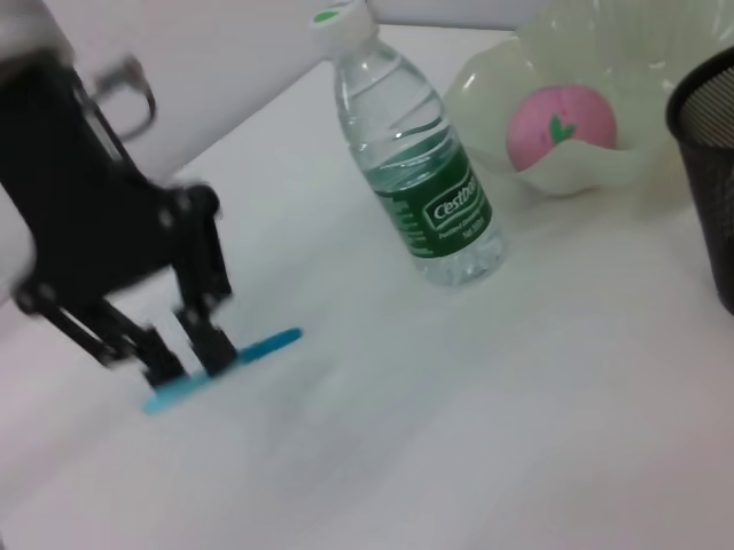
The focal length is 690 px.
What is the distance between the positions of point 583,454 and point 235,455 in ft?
0.675

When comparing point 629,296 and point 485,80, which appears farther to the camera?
point 485,80

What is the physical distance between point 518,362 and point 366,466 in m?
0.097

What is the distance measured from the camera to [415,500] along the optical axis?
1.091 feet

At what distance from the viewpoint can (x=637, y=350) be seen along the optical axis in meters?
0.338

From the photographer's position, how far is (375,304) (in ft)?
1.504

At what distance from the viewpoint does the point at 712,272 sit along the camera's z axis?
0.345m

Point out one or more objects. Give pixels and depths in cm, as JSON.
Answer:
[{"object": "bottle", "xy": [419, 172], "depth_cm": 36.5}, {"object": "fruit plate", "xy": [642, 47], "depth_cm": 51.6}, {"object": "peach", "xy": [562, 120], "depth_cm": 42.9}]

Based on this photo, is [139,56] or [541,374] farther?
[139,56]

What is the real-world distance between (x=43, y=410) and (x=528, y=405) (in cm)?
40.4

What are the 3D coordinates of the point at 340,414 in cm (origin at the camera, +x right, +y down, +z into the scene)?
(-2.0, 7.9, 39.9)

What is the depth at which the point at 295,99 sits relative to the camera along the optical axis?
0.823m

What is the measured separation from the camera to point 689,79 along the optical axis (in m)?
0.300

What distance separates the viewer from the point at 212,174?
767 mm

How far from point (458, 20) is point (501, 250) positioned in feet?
1.445

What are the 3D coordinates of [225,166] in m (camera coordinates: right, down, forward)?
(-0.165, -0.121, 0.766)

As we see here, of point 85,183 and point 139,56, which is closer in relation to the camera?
point 85,183

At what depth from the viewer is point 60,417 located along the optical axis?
53.9 centimetres
